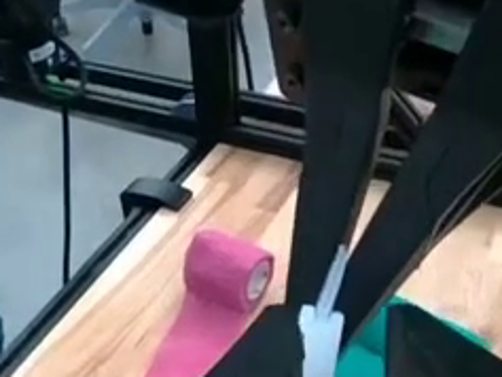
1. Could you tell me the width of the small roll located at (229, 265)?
I'd say 6.2 cm.
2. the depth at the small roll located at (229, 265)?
Roughly 49.0 cm from the viewpoint.
